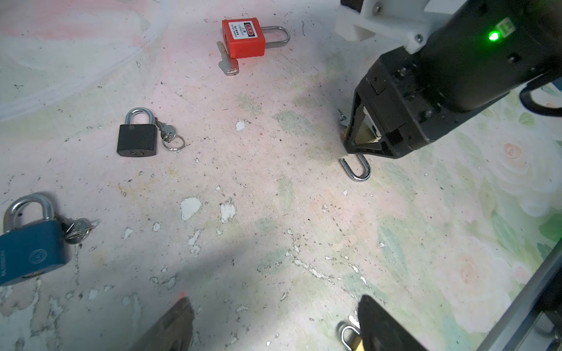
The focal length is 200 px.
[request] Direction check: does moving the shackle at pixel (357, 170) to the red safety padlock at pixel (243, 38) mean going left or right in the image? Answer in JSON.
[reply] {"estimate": "left"}
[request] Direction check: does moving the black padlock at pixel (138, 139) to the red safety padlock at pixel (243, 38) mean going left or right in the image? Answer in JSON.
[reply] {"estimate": "right"}
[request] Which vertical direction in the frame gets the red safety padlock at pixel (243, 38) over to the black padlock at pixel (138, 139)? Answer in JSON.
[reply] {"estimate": "down"}
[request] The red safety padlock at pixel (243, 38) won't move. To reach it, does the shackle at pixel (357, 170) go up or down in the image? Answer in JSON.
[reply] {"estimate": "up"}
